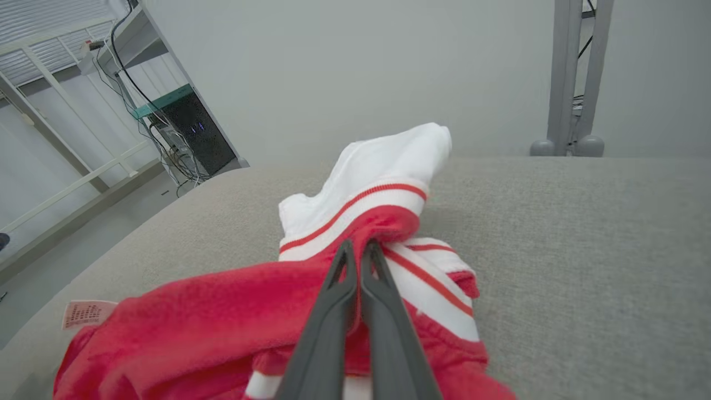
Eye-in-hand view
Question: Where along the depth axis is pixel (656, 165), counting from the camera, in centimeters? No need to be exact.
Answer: ~21cm.

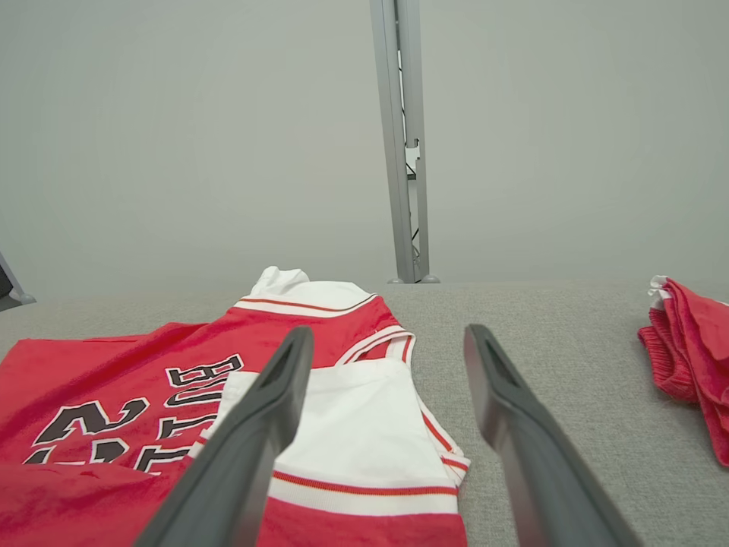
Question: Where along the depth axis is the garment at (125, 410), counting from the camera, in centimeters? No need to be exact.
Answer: ~29cm.

